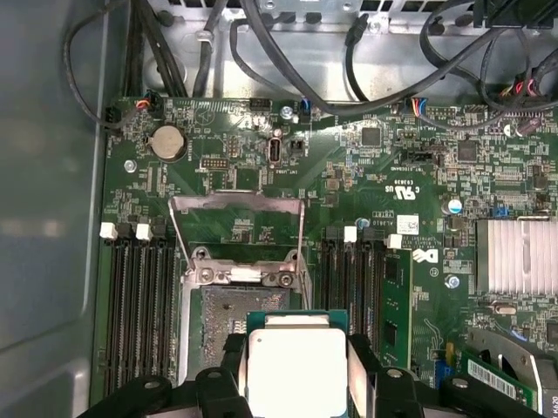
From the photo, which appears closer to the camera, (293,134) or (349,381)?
(349,381)

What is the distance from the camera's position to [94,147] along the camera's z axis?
0.20 meters

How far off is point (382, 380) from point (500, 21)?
0.562 ft

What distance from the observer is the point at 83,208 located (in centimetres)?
19.5

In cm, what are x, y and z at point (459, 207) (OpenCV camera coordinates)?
(10.4, -0.3, 19.7)

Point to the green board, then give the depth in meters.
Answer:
(262, 160), 0.210 meters

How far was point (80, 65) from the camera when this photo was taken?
0.19 m

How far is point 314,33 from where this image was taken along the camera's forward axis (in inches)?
8.99

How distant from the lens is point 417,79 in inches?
8.87

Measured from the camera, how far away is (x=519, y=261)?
0.19 m

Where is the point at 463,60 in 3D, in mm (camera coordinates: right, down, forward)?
(105, -86, 193)

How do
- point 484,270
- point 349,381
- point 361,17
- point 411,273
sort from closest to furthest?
point 349,381 → point 411,273 → point 484,270 → point 361,17

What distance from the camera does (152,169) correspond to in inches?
8.29

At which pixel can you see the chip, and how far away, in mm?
(296, 360), 145 mm

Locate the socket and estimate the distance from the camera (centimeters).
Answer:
(222, 308), 20.1 centimeters

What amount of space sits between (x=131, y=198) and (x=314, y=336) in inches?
5.38

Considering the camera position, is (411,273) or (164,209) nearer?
(411,273)

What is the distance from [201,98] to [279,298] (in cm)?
13.0

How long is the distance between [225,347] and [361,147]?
0.453 feet

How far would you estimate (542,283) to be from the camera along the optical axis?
190mm
